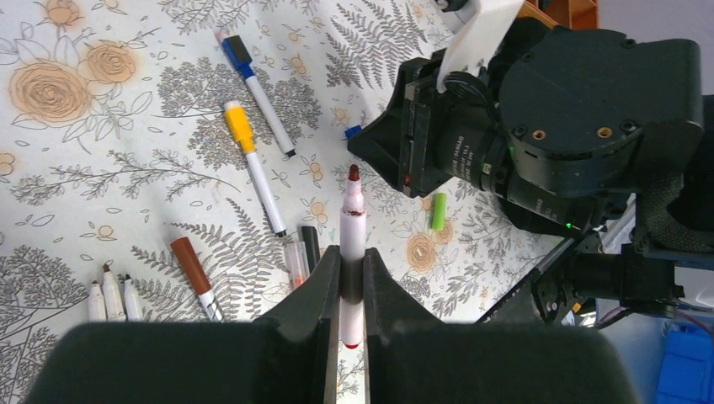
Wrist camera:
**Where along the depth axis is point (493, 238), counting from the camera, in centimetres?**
44.9 cm

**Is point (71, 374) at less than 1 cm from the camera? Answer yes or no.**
No

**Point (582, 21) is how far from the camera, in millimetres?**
579 mm

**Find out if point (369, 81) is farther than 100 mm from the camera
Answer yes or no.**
Yes

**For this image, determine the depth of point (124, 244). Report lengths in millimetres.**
239 mm

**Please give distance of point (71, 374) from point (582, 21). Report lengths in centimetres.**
73.9 cm

